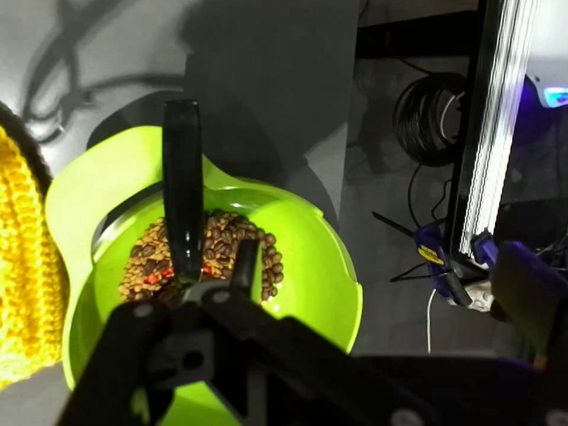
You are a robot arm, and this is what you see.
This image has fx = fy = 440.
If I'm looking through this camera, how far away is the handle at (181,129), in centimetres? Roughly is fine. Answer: 21 centimetres
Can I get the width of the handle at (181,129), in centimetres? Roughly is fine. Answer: 2 centimetres
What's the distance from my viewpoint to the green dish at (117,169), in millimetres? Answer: 231 millimetres
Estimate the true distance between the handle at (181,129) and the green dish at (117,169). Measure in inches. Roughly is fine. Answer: 2 inches
